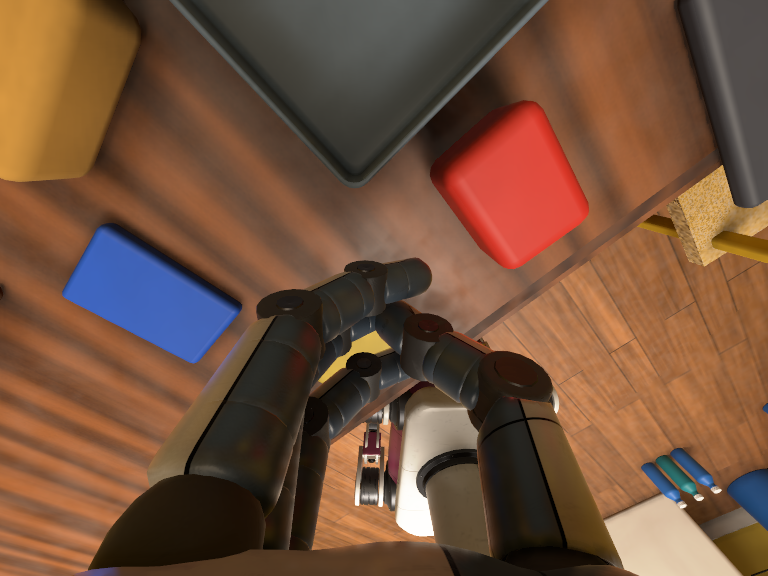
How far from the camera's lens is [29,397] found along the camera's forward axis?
0.249 metres

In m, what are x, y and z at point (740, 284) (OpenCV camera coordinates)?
(1.479, -0.015, 1.170)

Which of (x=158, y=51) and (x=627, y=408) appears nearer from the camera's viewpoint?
(x=158, y=51)

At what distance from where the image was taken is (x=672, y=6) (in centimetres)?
16.2

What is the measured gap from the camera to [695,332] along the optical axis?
1.270 m

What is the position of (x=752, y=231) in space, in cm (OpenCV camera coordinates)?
(71.3, -10.9, 54.6)

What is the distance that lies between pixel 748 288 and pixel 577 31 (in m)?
1.751

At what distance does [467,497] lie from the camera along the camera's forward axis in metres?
0.550

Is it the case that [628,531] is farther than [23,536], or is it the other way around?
[628,531]

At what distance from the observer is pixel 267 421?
0.156 feet

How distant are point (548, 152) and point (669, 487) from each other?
7.877 ft

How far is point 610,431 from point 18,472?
2.132 m

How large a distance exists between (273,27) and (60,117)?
0.365 ft

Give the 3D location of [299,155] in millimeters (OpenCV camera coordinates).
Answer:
(-54, -85, 181)

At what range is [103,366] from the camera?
0.790 ft

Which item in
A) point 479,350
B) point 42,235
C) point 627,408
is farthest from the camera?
point 627,408

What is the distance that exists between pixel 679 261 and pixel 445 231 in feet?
4.658

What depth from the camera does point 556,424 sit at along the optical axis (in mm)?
73

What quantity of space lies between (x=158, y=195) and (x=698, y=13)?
13.13 inches

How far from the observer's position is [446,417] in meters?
0.571

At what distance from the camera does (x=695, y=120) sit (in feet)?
0.621

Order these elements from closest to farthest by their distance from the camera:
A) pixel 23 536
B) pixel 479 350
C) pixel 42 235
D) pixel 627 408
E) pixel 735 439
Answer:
1. pixel 479 350
2. pixel 42 235
3. pixel 23 536
4. pixel 627 408
5. pixel 735 439

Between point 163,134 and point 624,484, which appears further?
point 624,484
